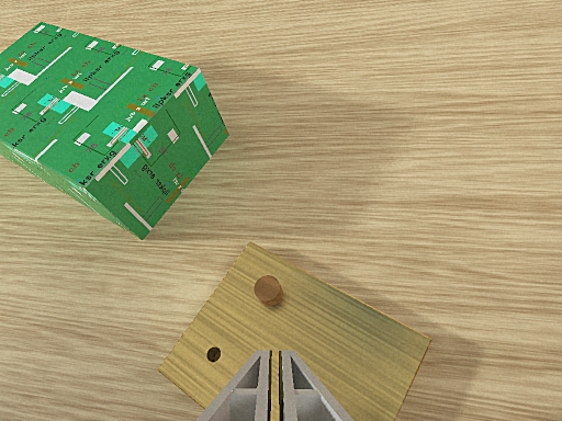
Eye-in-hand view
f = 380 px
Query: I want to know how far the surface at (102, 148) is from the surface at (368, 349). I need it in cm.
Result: 13.8
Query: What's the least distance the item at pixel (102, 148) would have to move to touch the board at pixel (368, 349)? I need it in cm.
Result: 5.6
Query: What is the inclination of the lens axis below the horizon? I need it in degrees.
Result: 57
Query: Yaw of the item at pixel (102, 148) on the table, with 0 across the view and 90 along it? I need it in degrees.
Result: 32
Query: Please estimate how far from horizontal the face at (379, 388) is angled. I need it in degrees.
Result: 0
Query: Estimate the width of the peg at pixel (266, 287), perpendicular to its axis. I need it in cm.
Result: 1.1
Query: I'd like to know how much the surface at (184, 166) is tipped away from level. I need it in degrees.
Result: 90
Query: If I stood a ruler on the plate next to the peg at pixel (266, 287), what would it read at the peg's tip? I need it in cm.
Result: 0.7
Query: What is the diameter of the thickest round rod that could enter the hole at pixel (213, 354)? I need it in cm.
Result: 0.6
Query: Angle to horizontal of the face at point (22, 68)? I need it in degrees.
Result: 0
